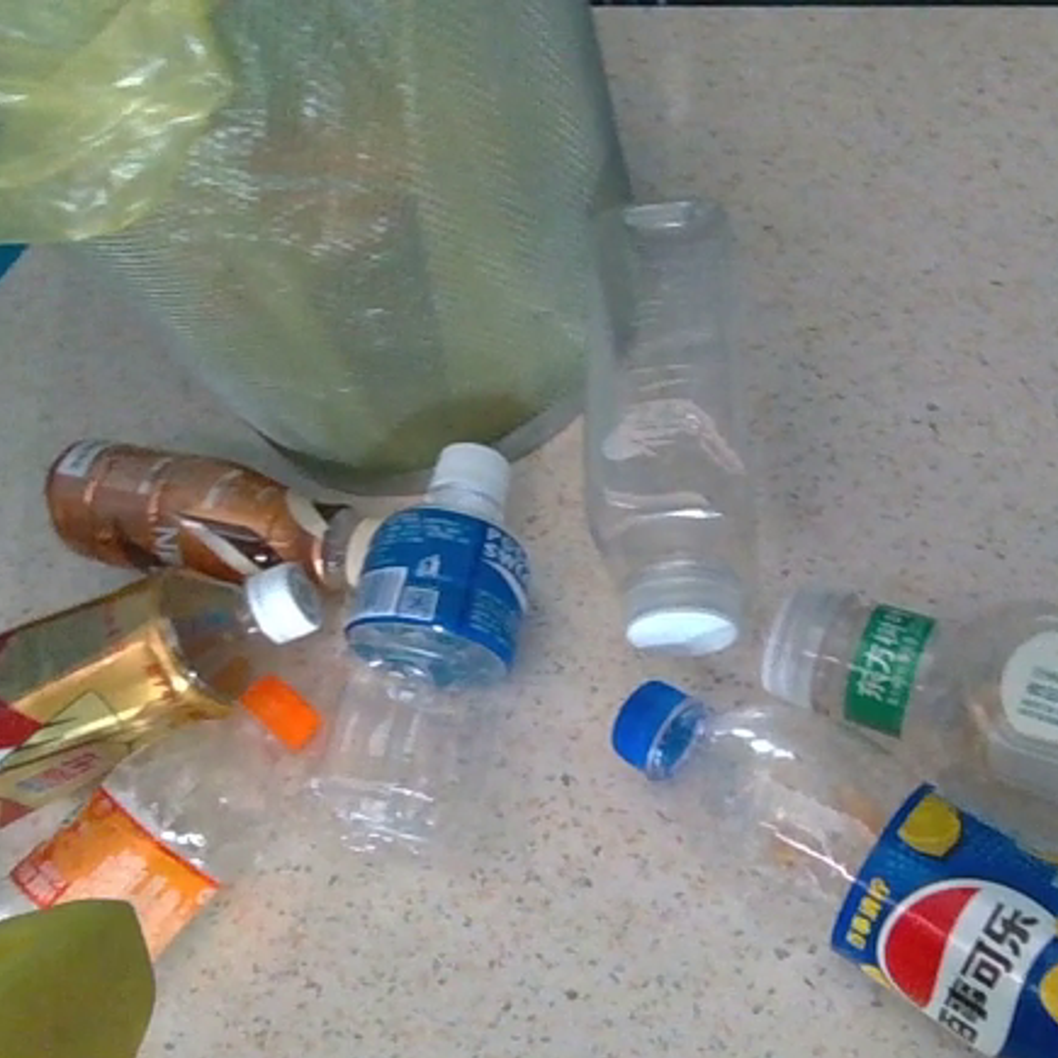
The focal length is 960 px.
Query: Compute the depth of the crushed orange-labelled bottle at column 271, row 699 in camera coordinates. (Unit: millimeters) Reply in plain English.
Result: Around 369 millimetres.
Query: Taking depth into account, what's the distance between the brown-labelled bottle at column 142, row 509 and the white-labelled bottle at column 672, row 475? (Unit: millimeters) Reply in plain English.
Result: About 237 millimetres apart.
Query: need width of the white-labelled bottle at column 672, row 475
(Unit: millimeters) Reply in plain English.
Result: My estimate is 52 millimetres.
